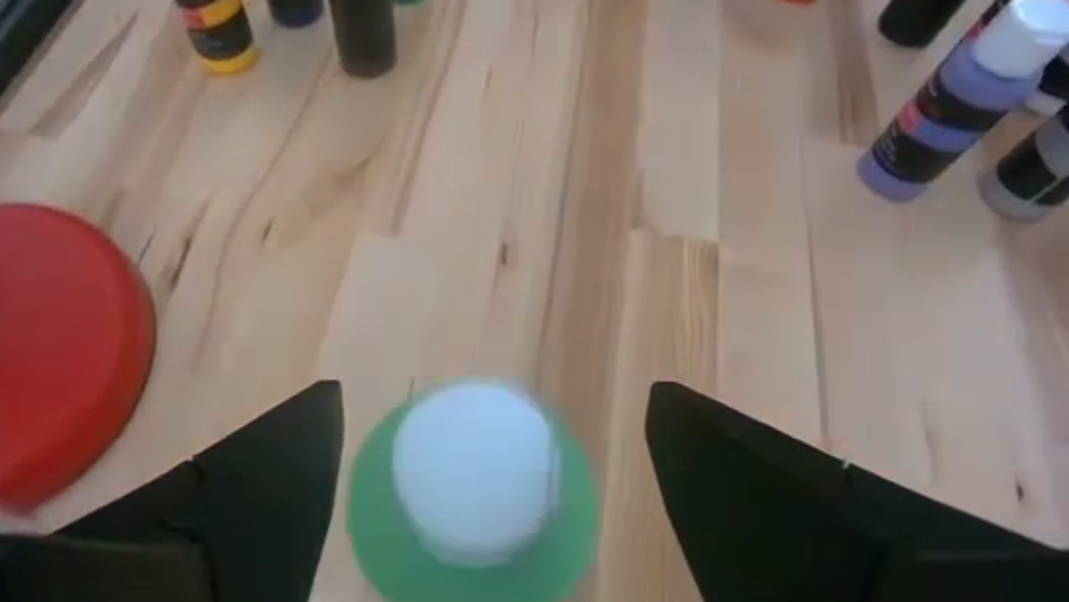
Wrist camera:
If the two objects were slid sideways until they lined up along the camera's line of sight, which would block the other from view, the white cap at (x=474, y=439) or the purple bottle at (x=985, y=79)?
The white cap

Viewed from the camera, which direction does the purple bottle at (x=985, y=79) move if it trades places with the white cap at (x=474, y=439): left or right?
Left

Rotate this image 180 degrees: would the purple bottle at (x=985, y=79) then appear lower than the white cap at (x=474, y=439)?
Yes

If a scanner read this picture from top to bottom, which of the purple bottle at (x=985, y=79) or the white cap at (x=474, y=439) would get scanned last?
The white cap

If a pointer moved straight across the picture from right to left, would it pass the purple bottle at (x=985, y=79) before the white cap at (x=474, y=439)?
Yes

